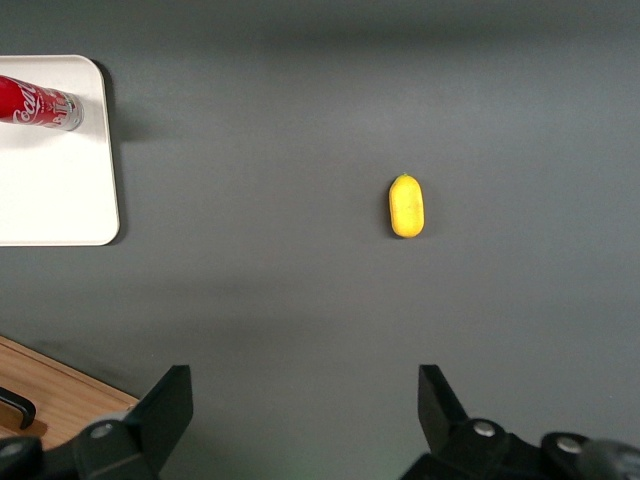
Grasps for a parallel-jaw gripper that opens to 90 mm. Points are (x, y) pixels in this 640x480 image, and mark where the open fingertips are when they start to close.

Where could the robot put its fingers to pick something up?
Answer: [[381, 206], [426, 203]]

